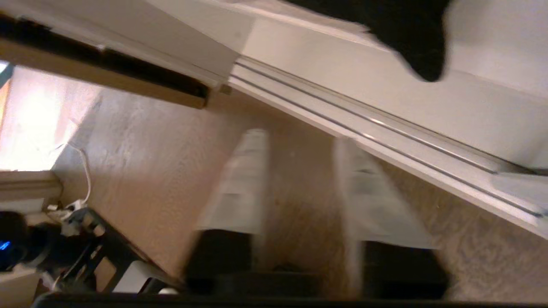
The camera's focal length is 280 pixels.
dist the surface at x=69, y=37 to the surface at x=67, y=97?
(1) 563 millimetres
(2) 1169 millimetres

(2) 1169 millimetres

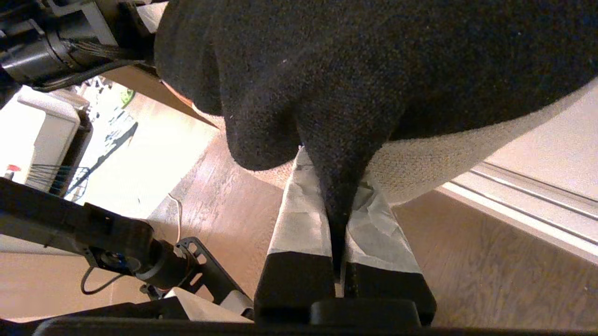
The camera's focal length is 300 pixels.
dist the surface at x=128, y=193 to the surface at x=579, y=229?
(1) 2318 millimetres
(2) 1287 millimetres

(1) 2318 millimetres

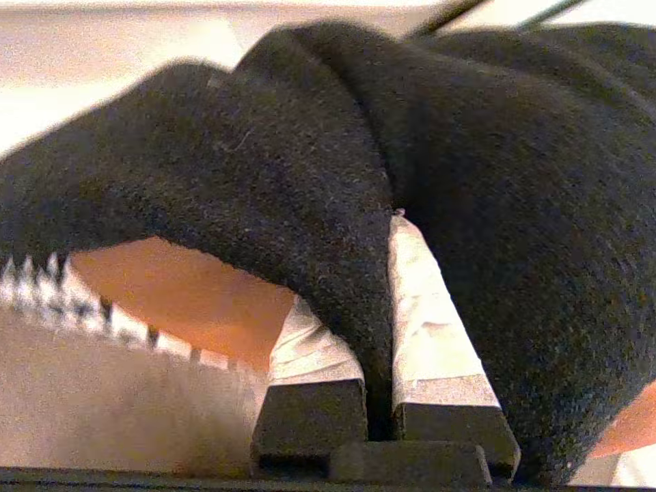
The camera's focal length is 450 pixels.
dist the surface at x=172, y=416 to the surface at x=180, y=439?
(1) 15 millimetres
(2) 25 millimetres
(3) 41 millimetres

(3) 41 millimetres

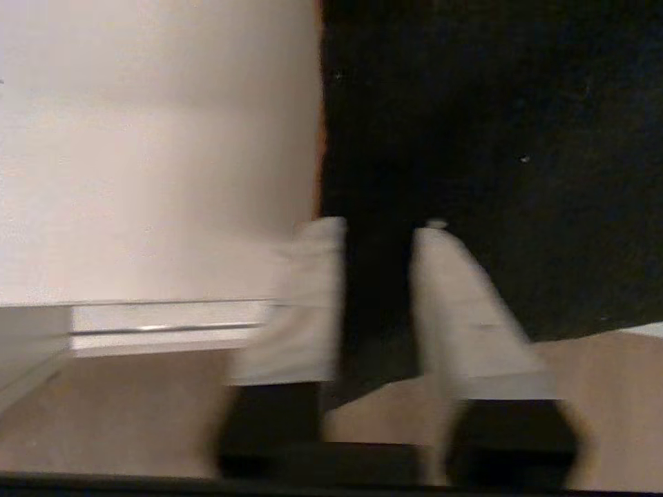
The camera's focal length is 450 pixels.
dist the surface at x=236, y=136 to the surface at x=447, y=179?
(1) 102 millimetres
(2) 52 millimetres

(1) 102 millimetres

